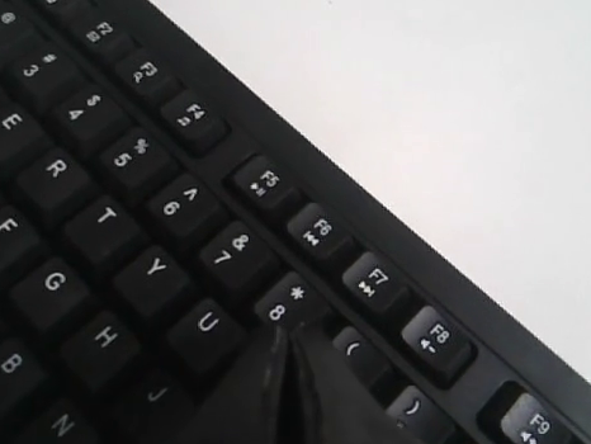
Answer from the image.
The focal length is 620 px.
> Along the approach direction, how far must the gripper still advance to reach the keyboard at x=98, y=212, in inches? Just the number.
1.8
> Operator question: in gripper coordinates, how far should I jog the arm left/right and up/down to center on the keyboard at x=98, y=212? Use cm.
left: 4.6 and up: 2.3
